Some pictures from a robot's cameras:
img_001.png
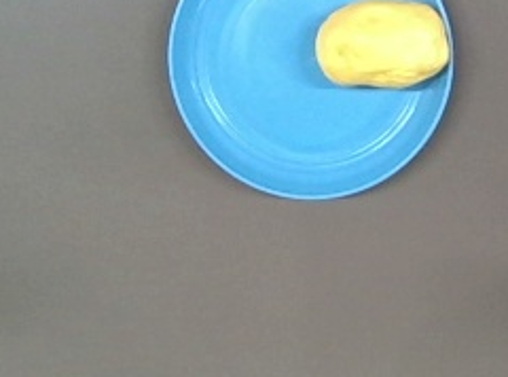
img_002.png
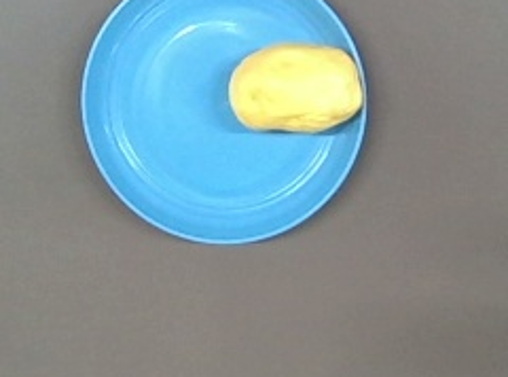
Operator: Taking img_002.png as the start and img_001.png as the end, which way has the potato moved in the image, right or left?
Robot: Right.
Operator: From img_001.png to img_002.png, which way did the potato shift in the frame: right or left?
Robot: Left.
